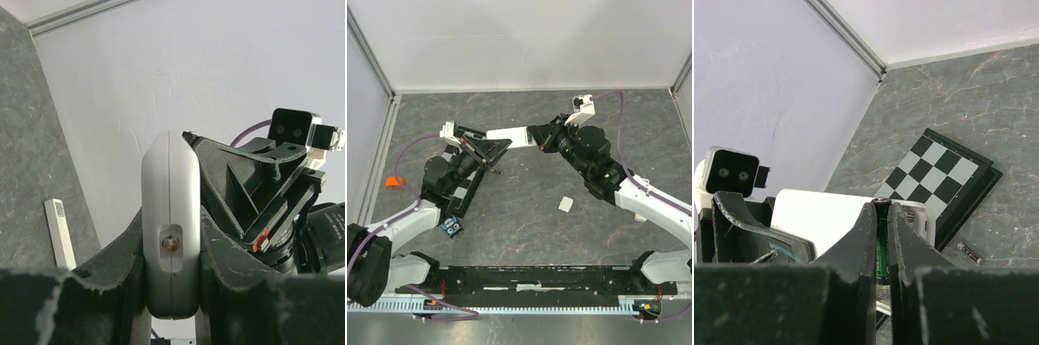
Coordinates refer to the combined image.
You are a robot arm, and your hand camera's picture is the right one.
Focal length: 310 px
In this image, which is closer: the remote at <821, 214> or the checkered board at <941, 174>?
The remote.

Using depth, how far is the remote at <821, 214> from the checkered board at <941, 174>? [m]
0.313 m.

Quick one: depth of the surface at <708, 29>? [m]
0.625 m.

please estimate depth for the surface at <717, 183>
[m]
0.282 m.

Which one's nearer, the surface at <741, 247> or the surface at <963, 210>?
The surface at <741, 247>.

Let me know the depth of the surface at <990, 75>. [m]
0.553 m.

